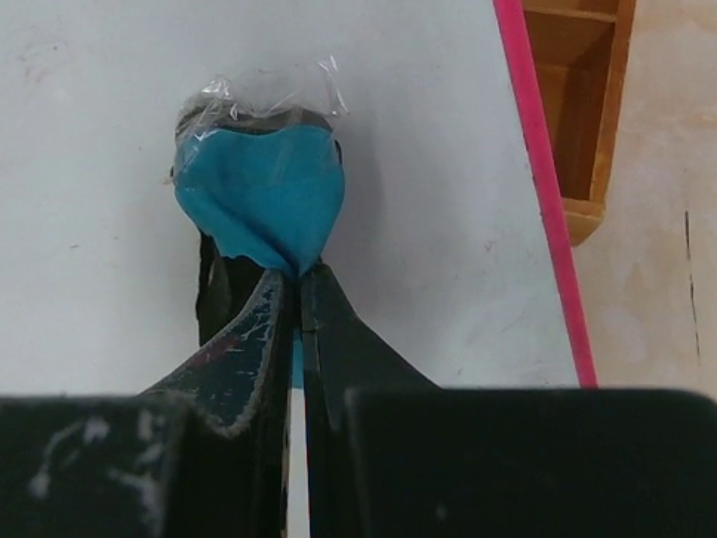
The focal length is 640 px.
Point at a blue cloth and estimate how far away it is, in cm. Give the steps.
Pixel: (258, 183)
Endpoints: (178, 201), (341, 201)
Size in pixels = 341 - 178 = 163 px
True size ≈ 3.4 cm
Distance from the camera = focal length × true size / size in pixels = 640 × 3.4 / 163 = 13.3 cm
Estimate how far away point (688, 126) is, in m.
0.298
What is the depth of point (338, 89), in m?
0.138
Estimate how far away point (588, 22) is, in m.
0.274
